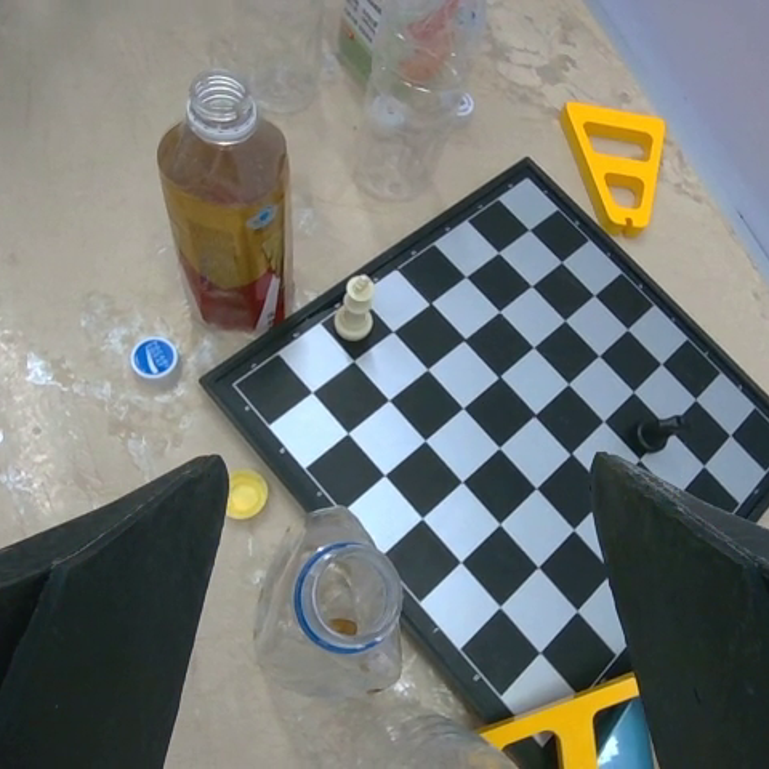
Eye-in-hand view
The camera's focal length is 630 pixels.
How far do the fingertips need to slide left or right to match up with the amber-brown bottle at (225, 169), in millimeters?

About 87 mm to the left, I think.

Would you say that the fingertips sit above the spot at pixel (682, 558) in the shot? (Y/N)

Y.

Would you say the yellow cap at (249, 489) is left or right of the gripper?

From what I can see, left.

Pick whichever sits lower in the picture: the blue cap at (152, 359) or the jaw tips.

The jaw tips are lower in the picture.

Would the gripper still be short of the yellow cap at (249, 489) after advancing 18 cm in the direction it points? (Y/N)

N

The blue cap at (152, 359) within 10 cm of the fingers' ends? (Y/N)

N

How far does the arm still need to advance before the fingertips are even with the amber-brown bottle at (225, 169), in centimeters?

Roughly 18.9 cm ahead of the tips.

